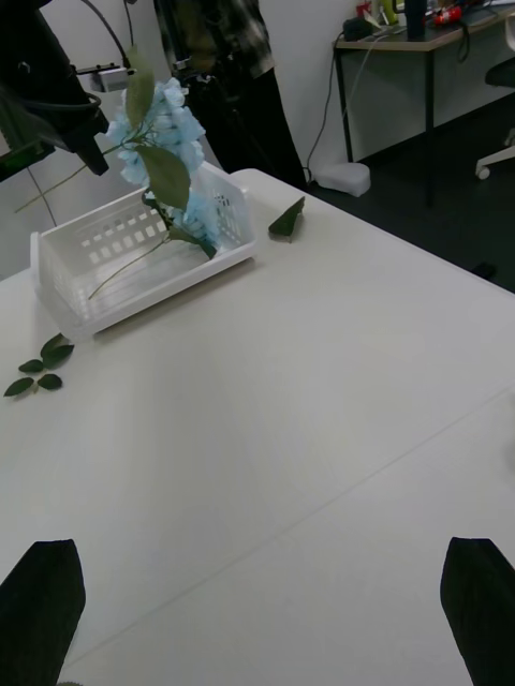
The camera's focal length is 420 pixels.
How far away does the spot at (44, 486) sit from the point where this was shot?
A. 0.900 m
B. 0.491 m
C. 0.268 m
B
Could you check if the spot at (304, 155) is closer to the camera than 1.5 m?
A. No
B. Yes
A
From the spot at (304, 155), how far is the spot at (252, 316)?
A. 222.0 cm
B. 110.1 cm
A
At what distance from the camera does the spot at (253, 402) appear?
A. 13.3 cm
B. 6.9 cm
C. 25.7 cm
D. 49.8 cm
D
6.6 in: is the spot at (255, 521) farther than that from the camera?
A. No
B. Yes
B
